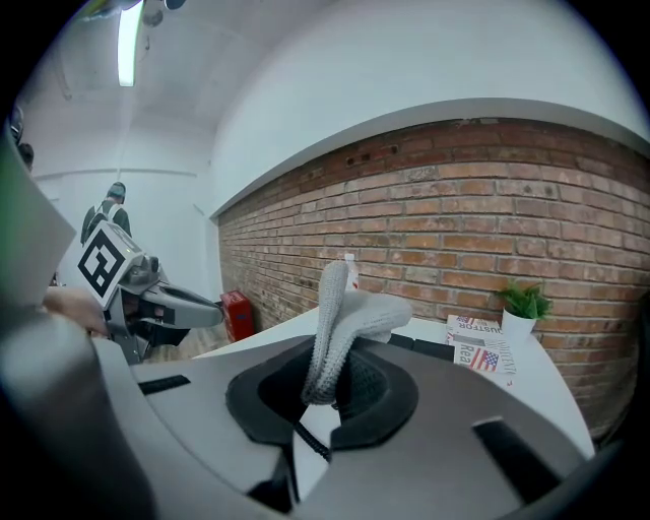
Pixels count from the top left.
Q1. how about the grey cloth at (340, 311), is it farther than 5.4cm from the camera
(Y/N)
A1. Y.

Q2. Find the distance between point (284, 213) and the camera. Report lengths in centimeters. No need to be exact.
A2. 93cm.

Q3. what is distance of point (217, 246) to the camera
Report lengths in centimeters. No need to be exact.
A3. 213cm.

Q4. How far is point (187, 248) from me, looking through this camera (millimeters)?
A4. 1832mm.

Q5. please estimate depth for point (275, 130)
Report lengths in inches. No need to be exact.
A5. 28in.

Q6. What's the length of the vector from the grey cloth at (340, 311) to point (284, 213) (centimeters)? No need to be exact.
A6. 93cm.

